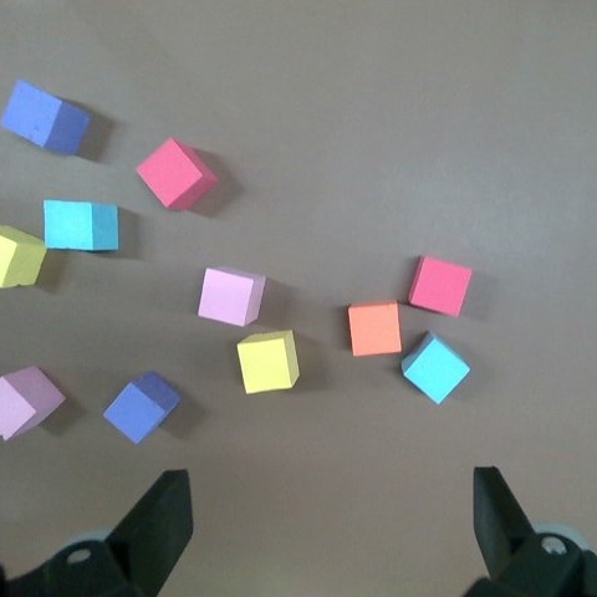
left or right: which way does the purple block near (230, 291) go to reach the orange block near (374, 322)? right
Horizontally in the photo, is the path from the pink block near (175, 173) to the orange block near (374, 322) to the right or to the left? right
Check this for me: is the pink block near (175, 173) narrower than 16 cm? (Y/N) Y
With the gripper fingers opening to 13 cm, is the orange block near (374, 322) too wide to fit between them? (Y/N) N
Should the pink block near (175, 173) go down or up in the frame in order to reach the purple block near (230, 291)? down
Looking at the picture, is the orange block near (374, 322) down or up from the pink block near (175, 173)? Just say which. down
